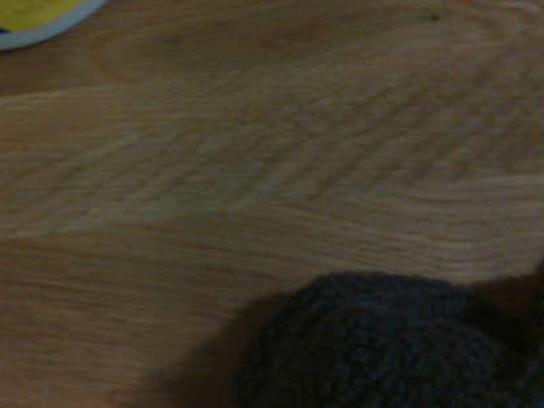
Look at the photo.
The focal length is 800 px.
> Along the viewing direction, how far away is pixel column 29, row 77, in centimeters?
27.0
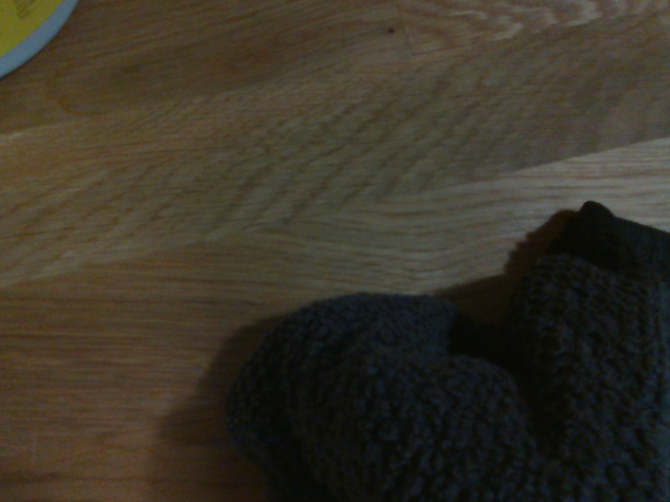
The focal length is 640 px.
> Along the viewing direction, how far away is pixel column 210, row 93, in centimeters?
22.2
